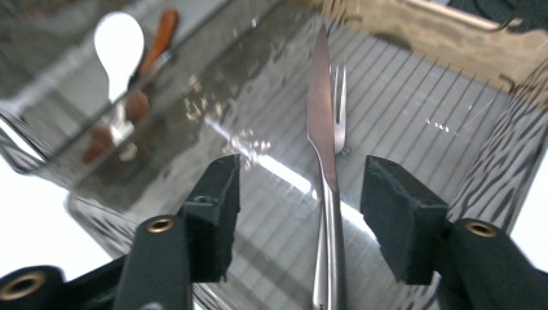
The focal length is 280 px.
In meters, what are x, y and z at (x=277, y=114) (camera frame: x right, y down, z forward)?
(0.003, -0.032, 0.220)

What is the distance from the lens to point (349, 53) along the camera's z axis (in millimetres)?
241

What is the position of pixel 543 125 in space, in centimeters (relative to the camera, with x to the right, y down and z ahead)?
(12.4, -1.3, 12.8)

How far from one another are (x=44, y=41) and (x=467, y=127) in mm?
352

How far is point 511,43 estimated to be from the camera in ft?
0.651

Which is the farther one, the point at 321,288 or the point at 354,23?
the point at 354,23

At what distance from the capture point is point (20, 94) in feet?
0.841

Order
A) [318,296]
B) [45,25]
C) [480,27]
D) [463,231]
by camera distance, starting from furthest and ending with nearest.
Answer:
1. [45,25]
2. [480,27]
3. [318,296]
4. [463,231]

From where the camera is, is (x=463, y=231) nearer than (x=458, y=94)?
Yes

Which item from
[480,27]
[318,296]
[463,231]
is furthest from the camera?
[480,27]

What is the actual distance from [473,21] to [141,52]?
26.7 centimetres

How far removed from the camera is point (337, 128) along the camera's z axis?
0.207 m

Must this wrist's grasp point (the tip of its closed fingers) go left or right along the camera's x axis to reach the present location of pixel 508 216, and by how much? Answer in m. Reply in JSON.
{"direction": "right", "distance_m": 0.083}

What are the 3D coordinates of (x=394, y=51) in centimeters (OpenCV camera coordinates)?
(10.3, -8.9, 23.8)

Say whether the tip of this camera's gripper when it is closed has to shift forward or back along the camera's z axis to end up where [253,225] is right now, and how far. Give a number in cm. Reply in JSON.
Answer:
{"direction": "forward", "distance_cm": 7.3}

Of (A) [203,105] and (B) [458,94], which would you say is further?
(B) [458,94]

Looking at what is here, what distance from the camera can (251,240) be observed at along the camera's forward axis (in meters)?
0.181

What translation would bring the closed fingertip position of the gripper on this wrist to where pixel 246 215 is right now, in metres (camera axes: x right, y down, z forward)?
(-0.027, 0.034, 0.076)

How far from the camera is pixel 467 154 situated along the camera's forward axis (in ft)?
0.632

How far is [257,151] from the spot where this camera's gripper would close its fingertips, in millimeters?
98

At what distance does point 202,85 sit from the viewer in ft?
0.509

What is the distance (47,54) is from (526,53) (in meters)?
0.386

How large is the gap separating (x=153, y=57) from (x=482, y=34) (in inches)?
10.48

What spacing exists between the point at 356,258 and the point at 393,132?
9.5 centimetres

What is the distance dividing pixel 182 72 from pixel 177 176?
7.6 cm

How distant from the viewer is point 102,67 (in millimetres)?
262

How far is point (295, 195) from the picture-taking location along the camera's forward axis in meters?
0.191
